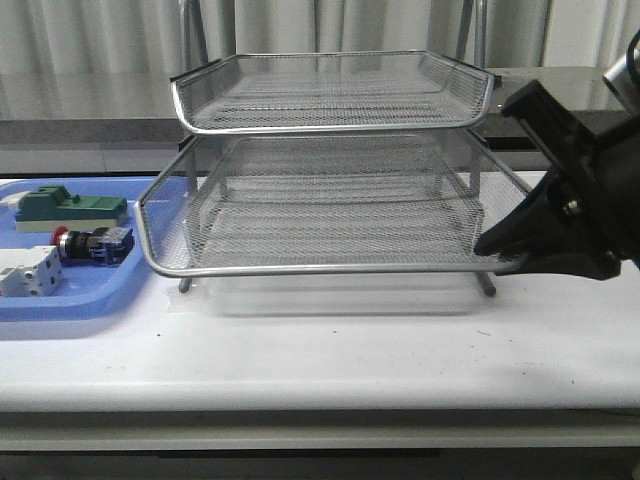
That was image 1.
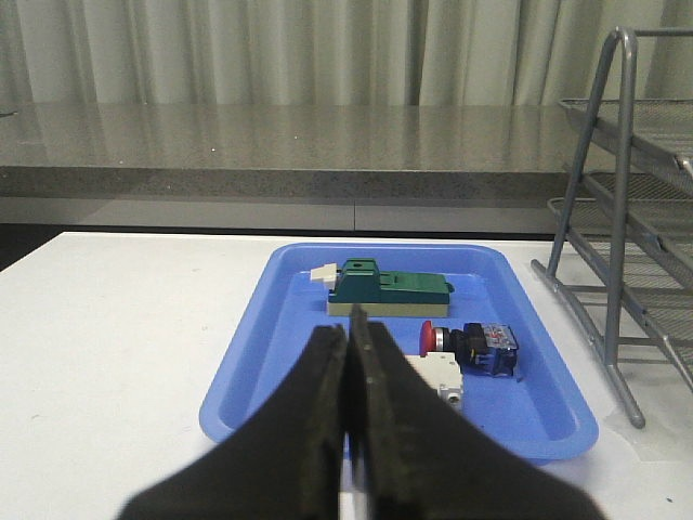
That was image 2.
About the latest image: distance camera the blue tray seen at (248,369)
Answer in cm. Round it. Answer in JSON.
{"value_cm": 42}
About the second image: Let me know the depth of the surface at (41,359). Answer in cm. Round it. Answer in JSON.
{"value_cm": 47}
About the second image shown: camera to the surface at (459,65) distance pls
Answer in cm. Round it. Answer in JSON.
{"value_cm": 115}
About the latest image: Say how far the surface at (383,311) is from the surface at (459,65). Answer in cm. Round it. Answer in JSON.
{"value_cm": 79}
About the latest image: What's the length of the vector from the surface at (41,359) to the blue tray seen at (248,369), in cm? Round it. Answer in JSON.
{"value_cm": 20}
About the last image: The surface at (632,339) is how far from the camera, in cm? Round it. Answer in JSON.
{"value_cm": 46}
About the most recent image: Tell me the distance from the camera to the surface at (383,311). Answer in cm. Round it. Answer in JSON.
{"value_cm": 52}
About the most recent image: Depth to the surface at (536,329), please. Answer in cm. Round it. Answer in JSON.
{"value_cm": 45}
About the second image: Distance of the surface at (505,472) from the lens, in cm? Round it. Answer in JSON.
{"value_cm": 6}
